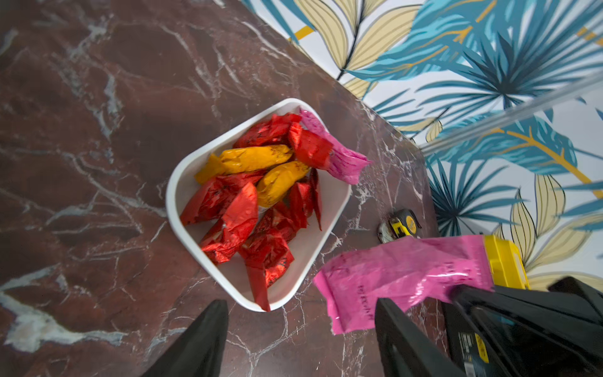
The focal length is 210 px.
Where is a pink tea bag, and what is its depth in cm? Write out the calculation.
Pixel: (409, 270)
Opposite edges: (326, 298), (487, 257)
Size in pixels = √((487 − 326)² + (298 − 257)²) = 166 px
Actual size ≈ 12.1 cm
Distance from the camera = focal length × actual size ÷ size in pixels = 210 × 12.1 ÷ 166 = 15.3 cm
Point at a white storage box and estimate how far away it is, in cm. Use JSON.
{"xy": [292, 279], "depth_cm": 23.2}
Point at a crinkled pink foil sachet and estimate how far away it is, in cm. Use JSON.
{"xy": [348, 162], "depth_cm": 29.4}
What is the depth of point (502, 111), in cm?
70.2
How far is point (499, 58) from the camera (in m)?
0.531
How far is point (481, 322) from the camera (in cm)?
15.5
